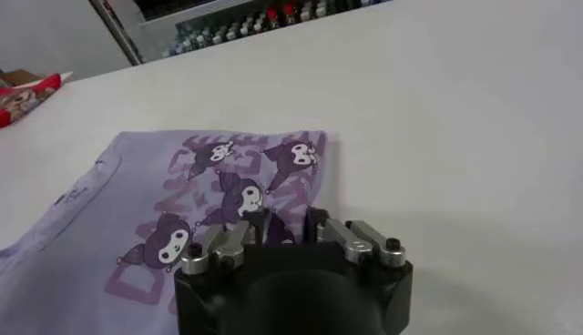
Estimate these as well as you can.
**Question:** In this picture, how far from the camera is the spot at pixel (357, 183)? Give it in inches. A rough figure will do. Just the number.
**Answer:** 10

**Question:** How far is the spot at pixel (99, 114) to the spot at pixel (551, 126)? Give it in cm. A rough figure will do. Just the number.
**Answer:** 60

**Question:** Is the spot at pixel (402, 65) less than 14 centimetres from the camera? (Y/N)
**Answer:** N

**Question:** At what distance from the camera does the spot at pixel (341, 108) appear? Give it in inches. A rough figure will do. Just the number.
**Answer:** 13

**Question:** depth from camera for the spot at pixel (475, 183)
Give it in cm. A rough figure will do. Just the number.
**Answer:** 22

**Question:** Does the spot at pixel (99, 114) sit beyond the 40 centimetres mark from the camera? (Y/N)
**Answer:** Y

